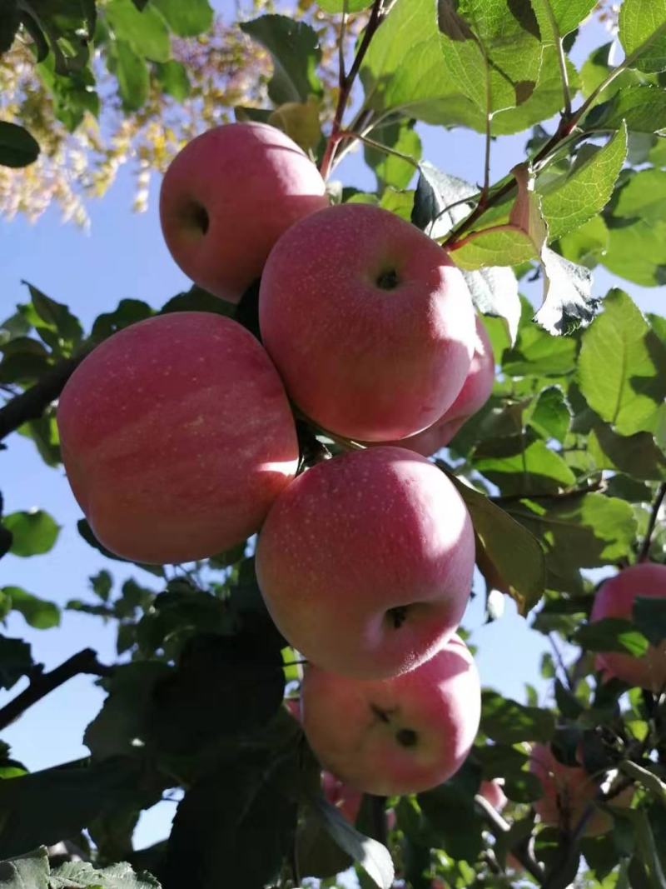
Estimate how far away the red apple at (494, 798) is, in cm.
67.8
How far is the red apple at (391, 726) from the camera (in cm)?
33.7
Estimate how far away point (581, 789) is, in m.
0.53
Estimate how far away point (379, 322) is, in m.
0.26
